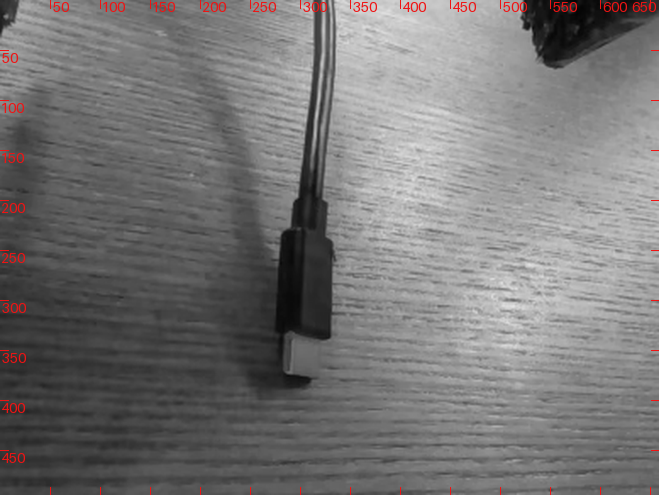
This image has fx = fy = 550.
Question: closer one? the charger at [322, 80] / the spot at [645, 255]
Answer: charger at [322, 80]

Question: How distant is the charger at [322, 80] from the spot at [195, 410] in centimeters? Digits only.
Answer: 6.9

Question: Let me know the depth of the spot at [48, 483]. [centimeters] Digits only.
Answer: 7.0

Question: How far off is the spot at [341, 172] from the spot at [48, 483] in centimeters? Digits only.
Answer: 8.4

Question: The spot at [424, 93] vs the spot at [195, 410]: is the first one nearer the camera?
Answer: No

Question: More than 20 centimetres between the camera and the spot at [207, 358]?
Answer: No

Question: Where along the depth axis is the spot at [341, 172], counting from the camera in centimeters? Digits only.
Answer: 12.6

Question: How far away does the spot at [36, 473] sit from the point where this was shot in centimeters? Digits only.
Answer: 7.0

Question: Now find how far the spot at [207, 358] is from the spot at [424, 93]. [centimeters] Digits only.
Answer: 10.1

